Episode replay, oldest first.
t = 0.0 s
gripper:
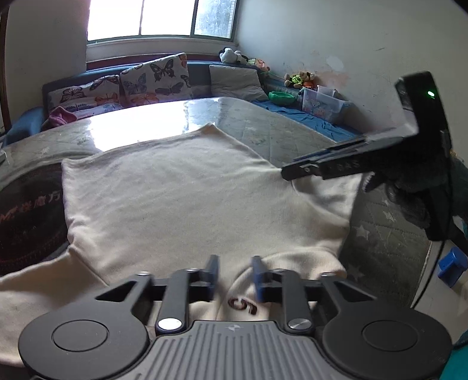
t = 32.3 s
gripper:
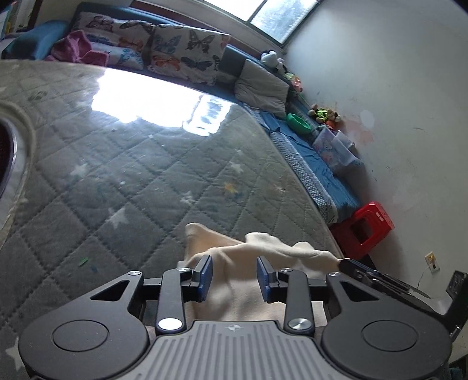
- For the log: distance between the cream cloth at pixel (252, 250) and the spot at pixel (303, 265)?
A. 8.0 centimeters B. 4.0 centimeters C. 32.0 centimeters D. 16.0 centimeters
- A
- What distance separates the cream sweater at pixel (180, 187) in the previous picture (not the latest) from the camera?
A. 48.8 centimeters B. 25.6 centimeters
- B
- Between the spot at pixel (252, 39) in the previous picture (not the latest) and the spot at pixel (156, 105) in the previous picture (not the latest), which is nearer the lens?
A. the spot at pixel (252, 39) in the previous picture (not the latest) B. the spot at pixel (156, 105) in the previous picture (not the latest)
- B
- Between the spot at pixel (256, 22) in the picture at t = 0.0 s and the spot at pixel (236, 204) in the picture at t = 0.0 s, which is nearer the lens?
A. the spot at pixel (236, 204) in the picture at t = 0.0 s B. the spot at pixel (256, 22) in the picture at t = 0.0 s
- A
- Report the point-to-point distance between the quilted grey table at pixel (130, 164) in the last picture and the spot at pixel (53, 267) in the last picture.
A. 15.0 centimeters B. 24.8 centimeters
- A
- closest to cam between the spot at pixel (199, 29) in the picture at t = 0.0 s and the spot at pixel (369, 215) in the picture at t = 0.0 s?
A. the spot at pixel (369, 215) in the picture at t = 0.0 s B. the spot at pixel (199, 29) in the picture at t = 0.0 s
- A
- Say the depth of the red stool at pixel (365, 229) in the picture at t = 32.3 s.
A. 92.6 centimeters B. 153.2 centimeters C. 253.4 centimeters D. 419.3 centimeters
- B
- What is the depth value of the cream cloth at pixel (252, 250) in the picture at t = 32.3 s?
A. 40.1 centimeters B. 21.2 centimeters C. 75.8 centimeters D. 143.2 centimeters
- B
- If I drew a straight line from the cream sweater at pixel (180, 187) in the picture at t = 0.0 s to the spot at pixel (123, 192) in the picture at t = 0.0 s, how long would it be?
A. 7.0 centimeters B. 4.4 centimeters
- A
